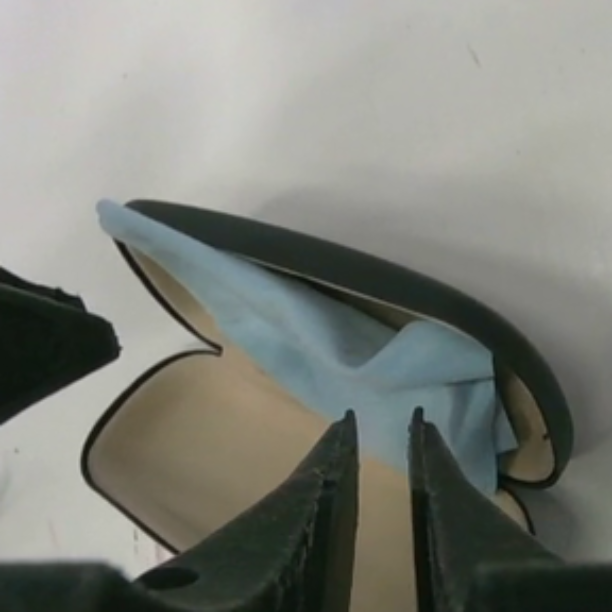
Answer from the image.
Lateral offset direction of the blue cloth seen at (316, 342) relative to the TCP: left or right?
left
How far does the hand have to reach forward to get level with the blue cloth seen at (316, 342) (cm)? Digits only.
3.6
